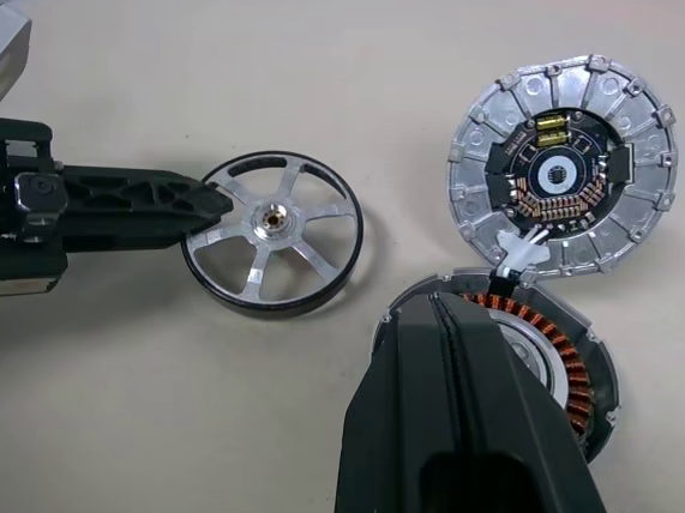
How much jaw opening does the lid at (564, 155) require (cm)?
Just about 8.7 cm.
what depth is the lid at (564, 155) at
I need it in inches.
Approximately 7.4 in.
